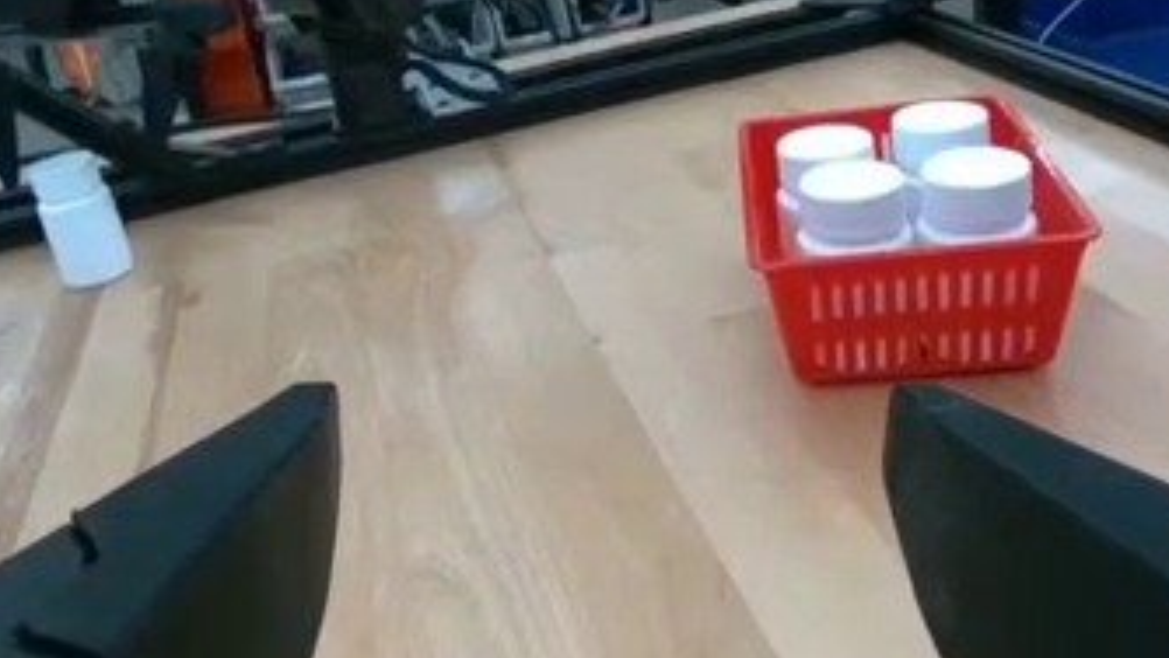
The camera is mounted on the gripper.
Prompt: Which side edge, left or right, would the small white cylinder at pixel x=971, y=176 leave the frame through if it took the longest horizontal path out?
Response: Left

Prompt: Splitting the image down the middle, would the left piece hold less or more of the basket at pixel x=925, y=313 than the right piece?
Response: Less

